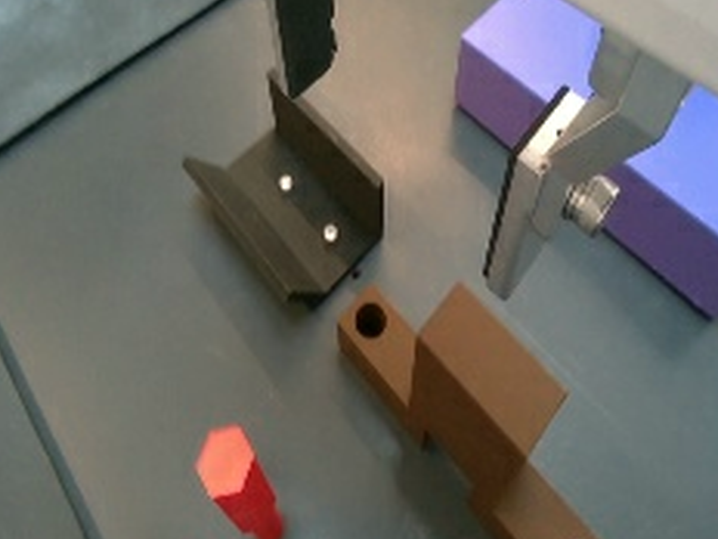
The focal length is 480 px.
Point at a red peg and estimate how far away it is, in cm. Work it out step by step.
Location: (242, 484)
Opposite edges: (214, 501), (264, 477)
Apparent span = √((264 − 214)² + (501 − 477)²) = 55 px
Real span ≈ 2.3 cm
Distance = focal length × real span ÷ apparent span = 480 × 2.3 ÷ 55 = 20.1 cm
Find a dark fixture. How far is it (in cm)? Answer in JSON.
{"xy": [289, 212], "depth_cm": 36.3}
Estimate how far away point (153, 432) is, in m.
0.30
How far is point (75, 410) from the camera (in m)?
0.30
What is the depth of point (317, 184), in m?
0.37
